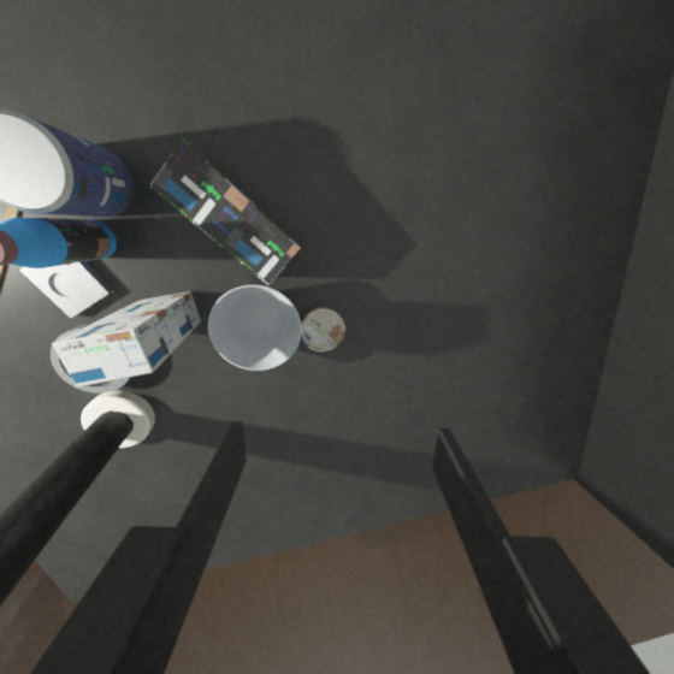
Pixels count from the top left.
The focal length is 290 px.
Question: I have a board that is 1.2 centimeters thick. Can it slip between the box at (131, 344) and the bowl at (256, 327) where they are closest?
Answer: yes

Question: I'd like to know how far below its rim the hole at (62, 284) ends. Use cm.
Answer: about 0.3 centimeters

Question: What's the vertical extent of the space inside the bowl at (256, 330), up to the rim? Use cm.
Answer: about 5.4 centimeters

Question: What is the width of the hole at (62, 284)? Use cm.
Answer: about 3.0 centimeters

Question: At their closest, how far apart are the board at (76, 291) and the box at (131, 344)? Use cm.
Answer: about 3.1 centimeters

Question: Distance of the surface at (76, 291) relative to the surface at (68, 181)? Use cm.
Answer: about 17.1 centimeters

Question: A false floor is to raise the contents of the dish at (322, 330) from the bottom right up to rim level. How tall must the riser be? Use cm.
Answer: about 1.6 centimeters

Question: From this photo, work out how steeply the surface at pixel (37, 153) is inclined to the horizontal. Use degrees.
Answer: about 0 deg

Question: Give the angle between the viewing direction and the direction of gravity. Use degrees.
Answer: about 23 deg

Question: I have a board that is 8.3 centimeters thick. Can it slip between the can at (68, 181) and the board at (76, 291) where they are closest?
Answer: no

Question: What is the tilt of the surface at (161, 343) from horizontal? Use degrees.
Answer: about 90 deg

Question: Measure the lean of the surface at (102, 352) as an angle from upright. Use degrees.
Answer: about 90 deg

